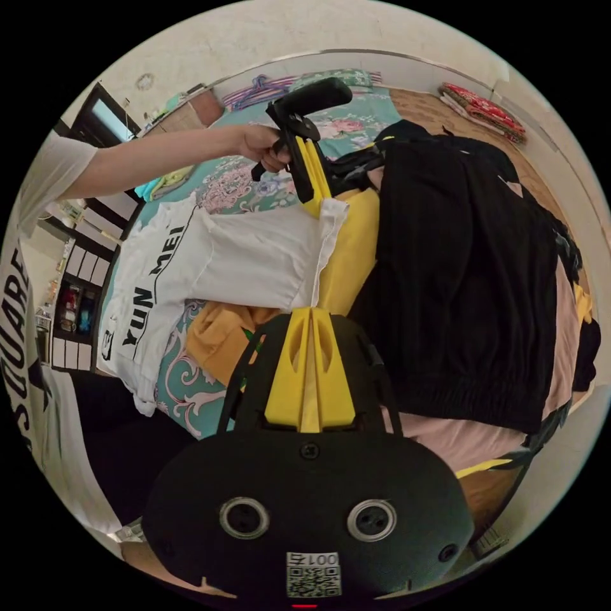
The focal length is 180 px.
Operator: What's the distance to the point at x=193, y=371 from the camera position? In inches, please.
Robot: Its depth is about 12.2 inches.
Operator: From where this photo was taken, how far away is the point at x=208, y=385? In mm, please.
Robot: Roughly 294 millimeters.
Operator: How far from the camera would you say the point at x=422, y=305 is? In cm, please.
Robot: The camera is 15.3 centimeters from the point at x=422, y=305.
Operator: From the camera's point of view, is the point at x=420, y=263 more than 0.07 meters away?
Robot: yes
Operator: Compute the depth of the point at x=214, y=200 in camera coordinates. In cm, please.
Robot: 45.3 centimeters, roughly.
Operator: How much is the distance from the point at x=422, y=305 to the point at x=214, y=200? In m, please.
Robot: Close to 0.605 meters.
